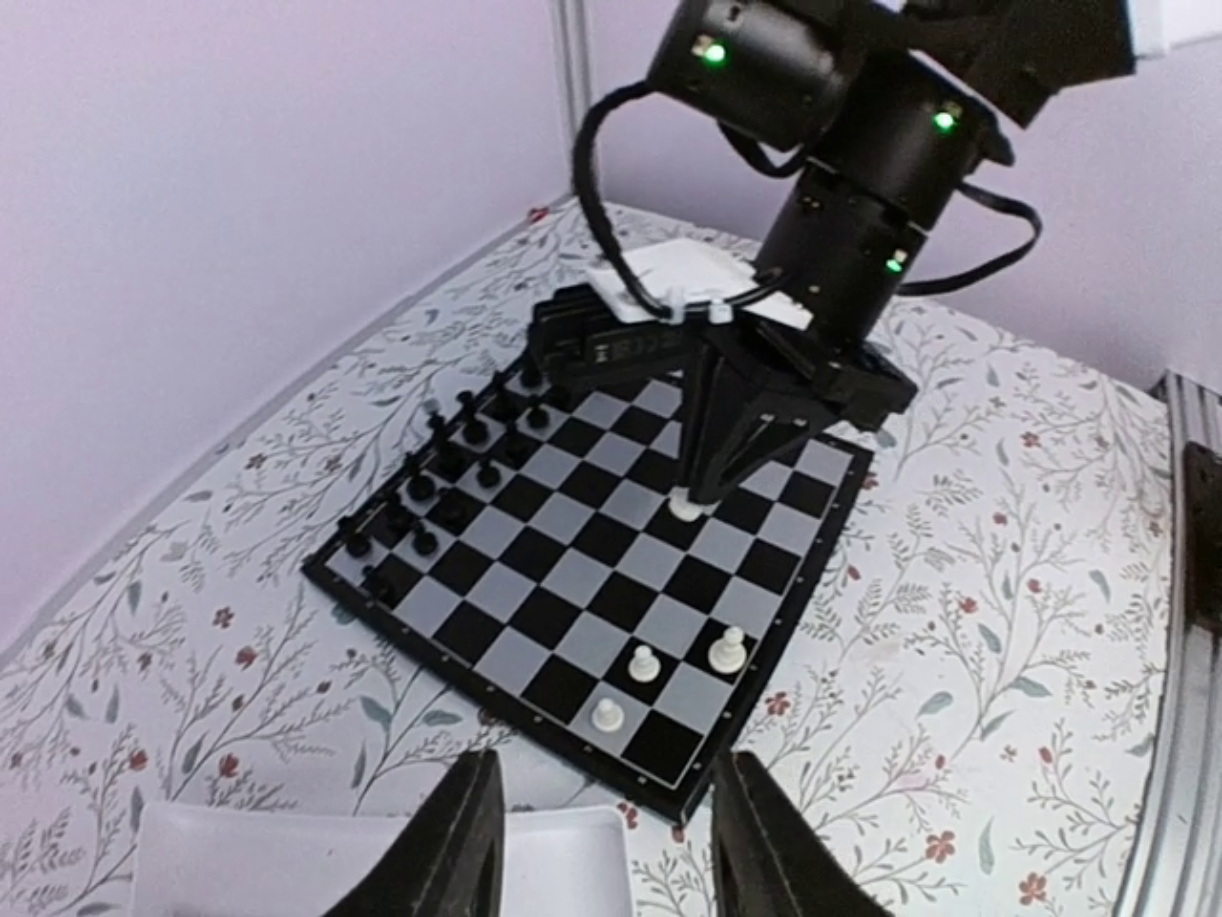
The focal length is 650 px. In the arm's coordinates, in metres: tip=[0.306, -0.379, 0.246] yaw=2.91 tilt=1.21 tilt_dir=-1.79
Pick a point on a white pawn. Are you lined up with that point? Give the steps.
White pawn: at (728, 654)
Where the gripper would land if lowered vertically: (628, 893)
Offset right in the picture: about 0.054 m
Offset up in the picture: about 0.121 m
Picture right, in the arm's axes = (cos(yaw), sin(yaw)) = (cos(2.91), sin(2.91)) = (-0.973, 0.230)
Picture up, in the arm's axes = (-sin(yaw), cos(yaw)) = (-0.230, -0.973)
Move = offset right * picture right + offset up * picture up = 0.054 * (-0.973, 0.230) + 0.121 * (-0.230, -0.973) = (-0.080, -0.105) m
Goal = tip + move = (0.306, -0.379) + (-0.080, -0.105) = (0.226, -0.484) m
Distance to move = sqrt((-0.080)^2 + (-0.105)^2) = 0.132 m
Lined up (within 0.02 m)? 0.132 >= 0.02, so no
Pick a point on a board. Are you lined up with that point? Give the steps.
Board: at (562, 568)
Where the gripper would land if lowered vertically: (628, 893)
Offset right in the picture: about -0.038 m
Offset up in the picture: about 0.185 m
Picture right, in the arm's axes = (cos(yaw), sin(yaw)) = (cos(2.91), sin(2.91)) = (-0.973, 0.230)
Picture up, in the arm's axes = (-sin(yaw), cos(yaw)) = (-0.230, -0.973)
Move = offset right * picture right + offset up * picture up = -0.038 * (-0.973, 0.230) + 0.185 * (-0.230, -0.973) = (-0.006, -0.189) m
Goal = tip + move = (0.306, -0.379) + (-0.006, -0.189) = (0.300, -0.568) m
Distance to move = sqrt((-0.006)^2 + (-0.189)^2) = 0.189 m
Lined up (within 0.02 m)? 0.189 >= 0.02, so no
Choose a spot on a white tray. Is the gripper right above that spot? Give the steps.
White tray: at (205, 860)
Where the gripper would land if lowered vertically: (628, 893)
Offset right in the picture: about -0.237 m
Offset up in the picture: about -0.010 m, ignoring height (the point only appears above the landing spot because of the viewpoint)
Picture right, in the arm's axes = (cos(yaw), sin(yaw)) = (cos(2.91), sin(2.91)) = (-0.973, 0.230)
Picture up, in the arm's axes = (-sin(yaw), cos(yaw)) = (-0.230, -0.973)
Move = offset right * picture right + offset up * picture up = -0.237 * (-0.973, 0.230) + (-0.010) * (-0.230, -0.973) = (0.233, -0.045) m
Goal = tip + move = (0.306, -0.379) + (0.233, -0.045) = (0.539, -0.424) m
Distance to move = sqrt(0.233^2 + (-0.045)^2) = 0.237 m
Lined up (within 0.02 m)? 0.237 >= 0.02, so no
